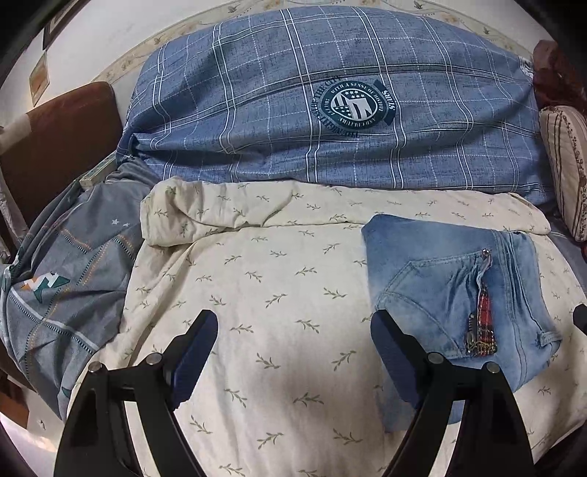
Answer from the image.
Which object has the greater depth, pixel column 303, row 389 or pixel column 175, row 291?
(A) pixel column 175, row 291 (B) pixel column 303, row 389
A
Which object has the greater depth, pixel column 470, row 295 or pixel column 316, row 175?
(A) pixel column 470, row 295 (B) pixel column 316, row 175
B
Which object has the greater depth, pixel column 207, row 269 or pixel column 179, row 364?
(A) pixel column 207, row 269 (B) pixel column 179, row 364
A
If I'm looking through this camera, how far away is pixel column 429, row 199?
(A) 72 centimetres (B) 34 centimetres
B
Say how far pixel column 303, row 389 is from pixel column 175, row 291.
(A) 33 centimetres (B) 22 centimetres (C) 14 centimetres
B
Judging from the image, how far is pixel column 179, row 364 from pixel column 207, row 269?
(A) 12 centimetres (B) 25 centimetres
B
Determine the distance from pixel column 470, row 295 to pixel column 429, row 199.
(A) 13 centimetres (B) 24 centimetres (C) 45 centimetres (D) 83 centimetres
B
